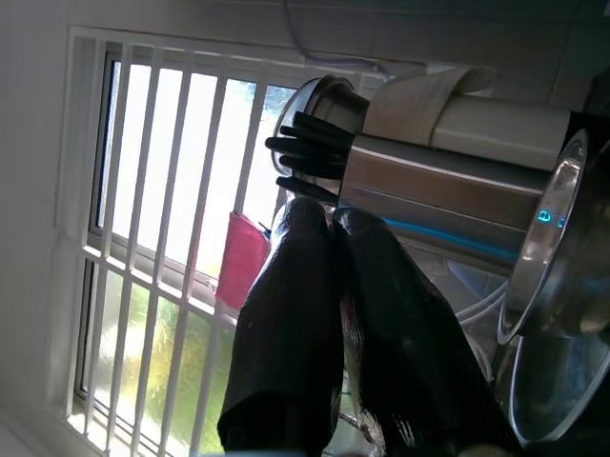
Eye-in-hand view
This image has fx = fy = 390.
the spot at pixel (226, 143) camera range: 33 in
closer one (the spot at pixel (320, 168), the spot at pixel (72, 383)): the spot at pixel (320, 168)
the spot at pixel (73, 325) range from camera: 46 in
farther from viewpoint the spot at pixel (453, 149) vs the spot at pixel (124, 224): the spot at pixel (124, 224)
the spot at pixel (122, 377) observed depth: 43 in
